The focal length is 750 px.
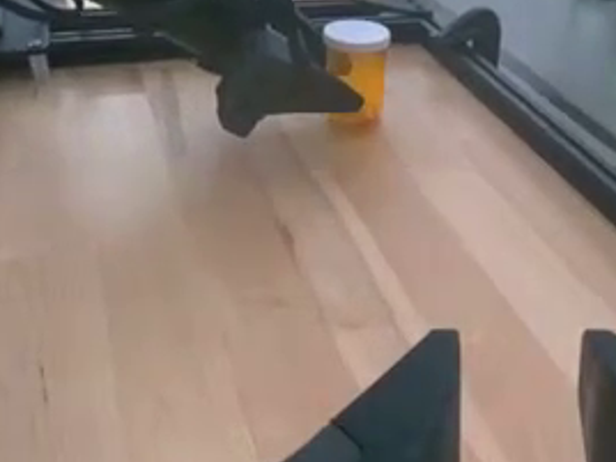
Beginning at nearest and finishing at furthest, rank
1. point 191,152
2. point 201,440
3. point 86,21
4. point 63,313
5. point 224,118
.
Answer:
point 201,440, point 63,313, point 224,118, point 191,152, point 86,21

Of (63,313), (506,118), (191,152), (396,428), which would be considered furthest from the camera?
(506,118)

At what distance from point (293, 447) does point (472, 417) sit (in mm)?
75

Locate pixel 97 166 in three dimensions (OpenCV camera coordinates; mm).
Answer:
(-123, -38, 482)

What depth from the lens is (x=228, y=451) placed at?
0.980 feet

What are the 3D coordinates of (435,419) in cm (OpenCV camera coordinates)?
(1.3, 1.9, 7.4)

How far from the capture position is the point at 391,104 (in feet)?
1.843

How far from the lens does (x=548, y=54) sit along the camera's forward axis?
3.059 metres

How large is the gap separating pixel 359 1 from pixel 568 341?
1.477 ft

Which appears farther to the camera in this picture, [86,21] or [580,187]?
[86,21]

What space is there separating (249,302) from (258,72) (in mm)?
143

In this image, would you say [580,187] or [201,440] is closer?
[201,440]

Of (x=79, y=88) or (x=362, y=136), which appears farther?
(x=79, y=88)

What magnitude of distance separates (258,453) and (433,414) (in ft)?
0.768

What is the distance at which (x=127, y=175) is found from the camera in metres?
0.472

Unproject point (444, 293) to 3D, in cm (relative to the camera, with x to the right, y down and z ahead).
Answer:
(7.0, 3.2, 37.7)

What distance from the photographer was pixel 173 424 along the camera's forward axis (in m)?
0.312

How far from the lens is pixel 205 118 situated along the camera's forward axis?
536 mm

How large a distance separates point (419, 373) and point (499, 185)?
399 millimetres

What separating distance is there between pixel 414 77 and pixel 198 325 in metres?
0.326

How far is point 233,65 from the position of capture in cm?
45.0

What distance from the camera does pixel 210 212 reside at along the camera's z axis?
439 mm

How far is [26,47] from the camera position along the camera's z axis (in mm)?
577
